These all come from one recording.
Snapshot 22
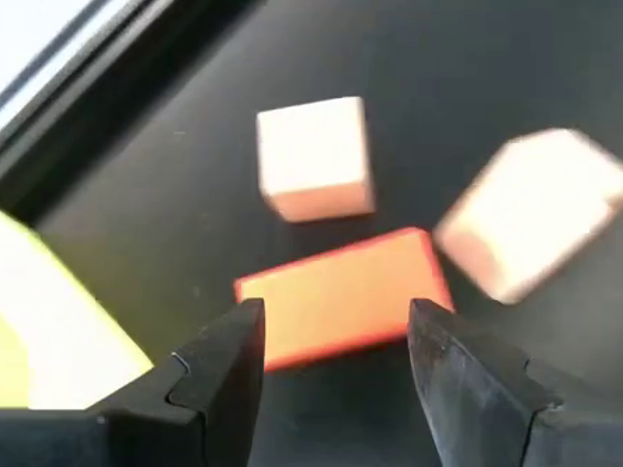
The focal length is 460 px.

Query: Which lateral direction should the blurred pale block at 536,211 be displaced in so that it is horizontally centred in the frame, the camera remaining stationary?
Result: Left.
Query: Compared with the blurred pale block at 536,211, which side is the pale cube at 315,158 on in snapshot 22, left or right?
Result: Left.
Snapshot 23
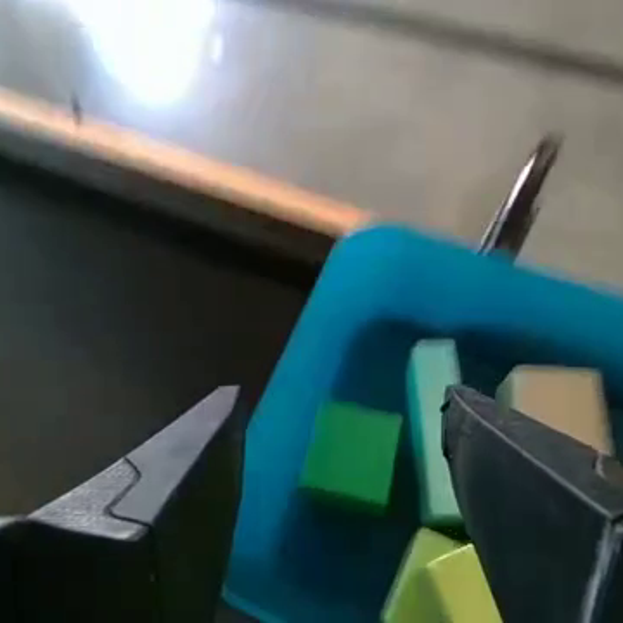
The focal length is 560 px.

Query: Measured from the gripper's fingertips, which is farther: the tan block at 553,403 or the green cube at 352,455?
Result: The tan block.
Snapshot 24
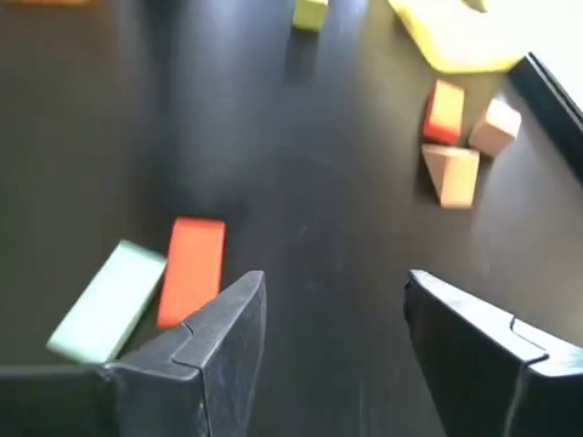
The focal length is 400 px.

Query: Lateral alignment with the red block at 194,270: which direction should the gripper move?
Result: Left.
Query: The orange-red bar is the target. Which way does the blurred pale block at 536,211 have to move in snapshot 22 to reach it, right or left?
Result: Left.
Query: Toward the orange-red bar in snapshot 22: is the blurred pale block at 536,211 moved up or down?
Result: Down.
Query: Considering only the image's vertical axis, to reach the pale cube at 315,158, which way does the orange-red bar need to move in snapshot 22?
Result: Up.
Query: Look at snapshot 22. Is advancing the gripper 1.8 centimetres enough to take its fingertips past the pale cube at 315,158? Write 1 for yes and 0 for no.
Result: 0
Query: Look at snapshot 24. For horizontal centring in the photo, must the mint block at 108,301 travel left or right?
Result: Right.
